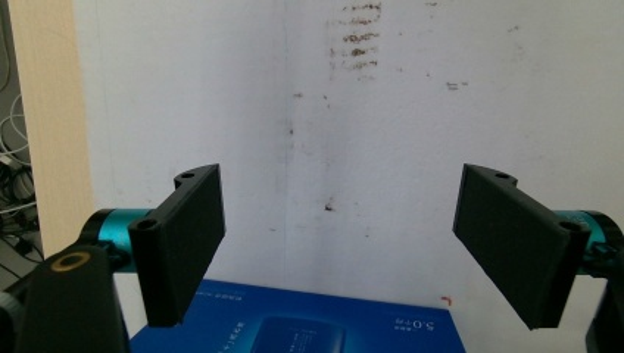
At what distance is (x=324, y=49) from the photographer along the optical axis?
26.5 cm

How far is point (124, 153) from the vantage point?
0.313 meters

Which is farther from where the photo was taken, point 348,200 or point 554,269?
point 348,200

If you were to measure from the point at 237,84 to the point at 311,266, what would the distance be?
0.180 metres

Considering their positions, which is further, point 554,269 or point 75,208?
point 75,208

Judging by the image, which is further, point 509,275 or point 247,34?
point 247,34

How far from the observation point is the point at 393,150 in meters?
0.270

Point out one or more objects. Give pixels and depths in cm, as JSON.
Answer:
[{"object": "box", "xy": [300, 328], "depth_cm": 25.2}]

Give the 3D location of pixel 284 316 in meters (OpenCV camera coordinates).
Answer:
(-0.023, 0.118, 0.267)

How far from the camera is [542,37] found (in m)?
0.239

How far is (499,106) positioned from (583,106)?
0.060 m

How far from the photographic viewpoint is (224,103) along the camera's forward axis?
0.941 ft

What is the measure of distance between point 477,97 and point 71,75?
1.247ft

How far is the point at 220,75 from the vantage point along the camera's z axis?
0.928ft

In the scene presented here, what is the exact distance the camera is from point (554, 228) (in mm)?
68

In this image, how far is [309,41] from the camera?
26.6 centimetres

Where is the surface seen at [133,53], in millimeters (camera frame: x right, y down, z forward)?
(-165, -114, 293)

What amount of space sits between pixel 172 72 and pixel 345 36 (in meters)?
0.158
